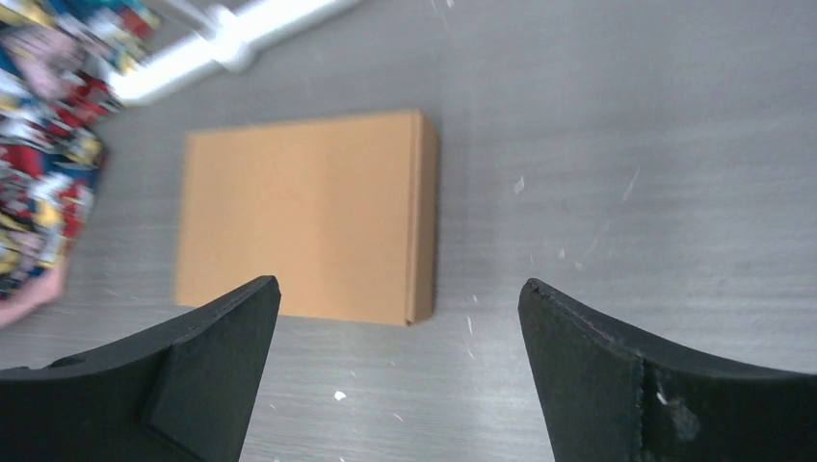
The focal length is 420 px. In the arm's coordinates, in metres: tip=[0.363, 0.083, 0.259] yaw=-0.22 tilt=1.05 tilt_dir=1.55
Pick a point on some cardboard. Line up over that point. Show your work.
Cardboard: at (310, 192)
Spot straight below the gripper: (489, 291)
Error right in the image ~ -0.151 m
Error up in the image ~ 0.090 m
Image right, in the arm's axes = (cos(yaw), sin(yaw)) = (cos(-0.22), sin(-0.22)) = (0.976, -0.218)
Image up, in the arm's axes = (-sin(yaw), cos(yaw)) = (0.218, 0.976)
Move = error right * image right + error up * image up = -0.151 * (0.976, -0.218) + 0.090 * (0.218, 0.976) = (-0.128, 0.121) m
Goal = tip + move = (0.363, 0.083) + (-0.128, 0.121) = (0.235, 0.204) m
Length of the move = sqrt((-0.128)**2 + 0.121**2) = 0.176 m
Lined up already (within 0.02 m)? 0.176 >= 0.02, so no
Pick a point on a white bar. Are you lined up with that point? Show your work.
White bar: at (268, 19)
Spot straight below the gripper: (489, 291)
Error right in the image ~ -0.227 m
Error up in the image ~ 0.301 m
Image right, in the arm's axes = (cos(yaw), sin(yaw)) = (cos(-0.22), sin(-0.22)) = (0.976, -0.218)
Image up, in the arm's axes = (-sin(yaw), cos(yaw)) = (0.218, 0.976)
Move = error right * image right + error up * image up = -0.227 * (0.976, -0.218) + 0.301 * (0.218, 0.976) = (-0.156, 0.343) m
Goal = tip + move = (0.363, 0.083) + (-0.156, 0.343) = (0.207, 0.426) m
Length of the move = sqrt((-0.156)**2 + 0.343**2) = 0.377 m
Lined up (within 0.02 m)? 0.377 >= 0.02, so no
